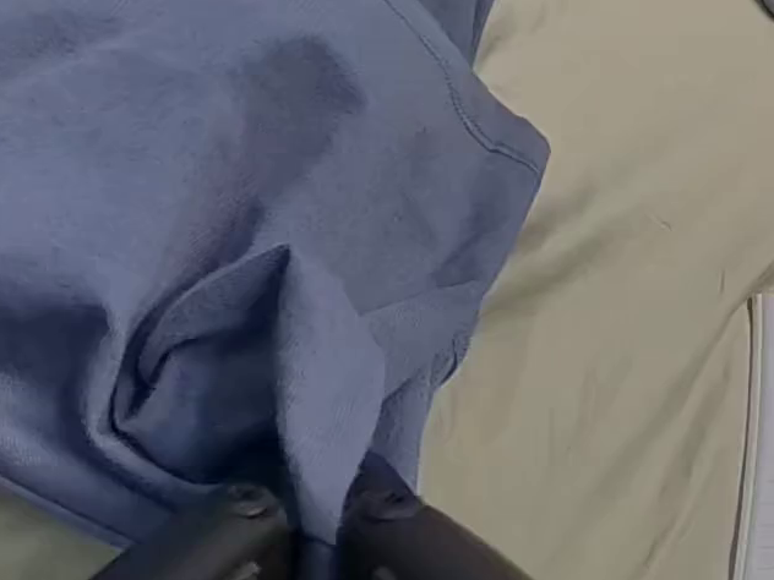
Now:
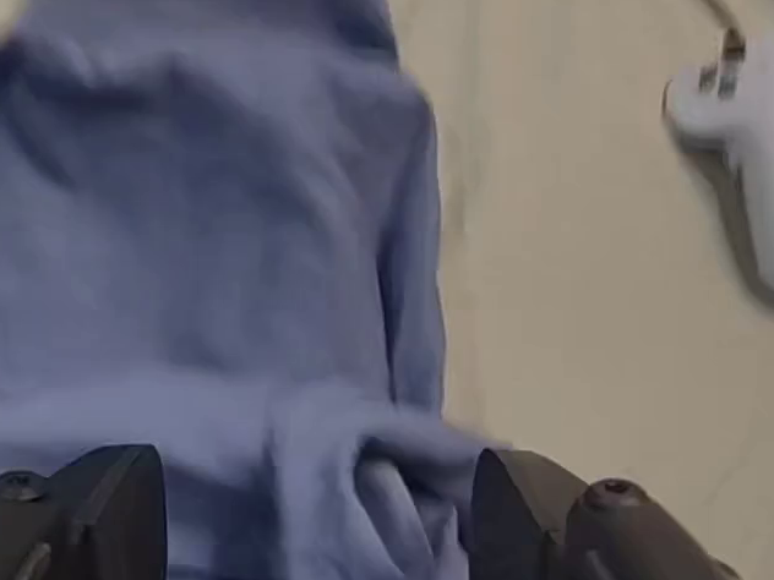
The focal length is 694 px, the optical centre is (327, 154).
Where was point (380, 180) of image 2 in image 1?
out of view
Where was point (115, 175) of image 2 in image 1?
out of view
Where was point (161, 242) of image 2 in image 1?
out of view
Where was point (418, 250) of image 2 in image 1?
out of view
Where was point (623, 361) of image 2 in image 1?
out of view
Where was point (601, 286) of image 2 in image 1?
out of view
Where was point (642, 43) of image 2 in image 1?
out of view
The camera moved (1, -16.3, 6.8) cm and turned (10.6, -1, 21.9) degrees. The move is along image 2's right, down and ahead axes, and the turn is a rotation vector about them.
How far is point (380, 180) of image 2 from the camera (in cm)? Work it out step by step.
In image 1: out of view, so can't triangulate
Depth by eye ~ 24.6 cm
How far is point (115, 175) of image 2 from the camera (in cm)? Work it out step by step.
In image 1: out of view, so can't triangulate
Depth by eye ~ 24.8 cm
